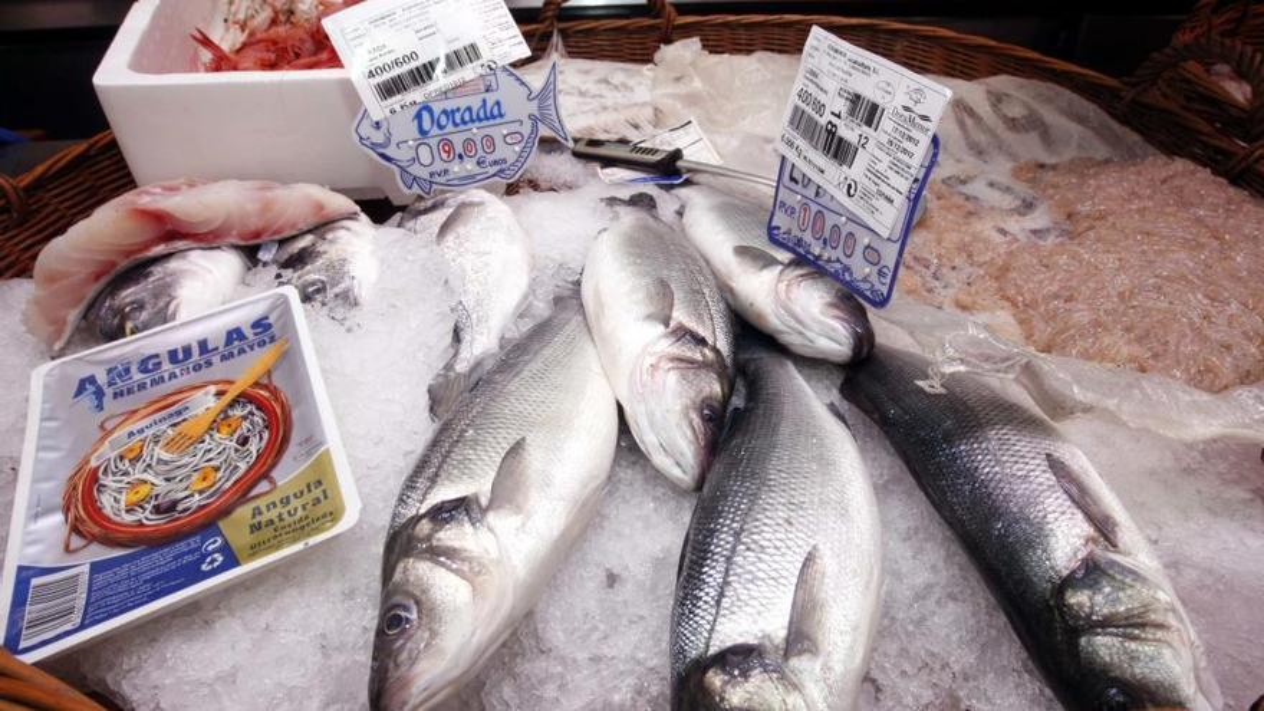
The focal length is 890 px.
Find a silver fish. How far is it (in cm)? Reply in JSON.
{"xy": [660, 339], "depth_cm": 52.0}
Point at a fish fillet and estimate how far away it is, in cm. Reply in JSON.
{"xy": [164, 234], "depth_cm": 60.4}
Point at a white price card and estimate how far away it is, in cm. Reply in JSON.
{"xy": [861, 127], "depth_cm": 51.3}
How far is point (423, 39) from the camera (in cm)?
62.4
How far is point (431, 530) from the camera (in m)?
0.43
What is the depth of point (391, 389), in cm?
55.4
